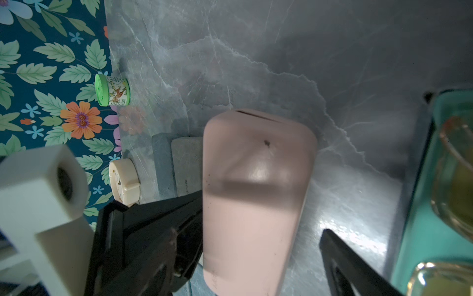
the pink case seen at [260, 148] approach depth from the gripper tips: 1.1 cm
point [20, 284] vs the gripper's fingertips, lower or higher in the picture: lower
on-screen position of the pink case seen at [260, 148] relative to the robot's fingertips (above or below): above
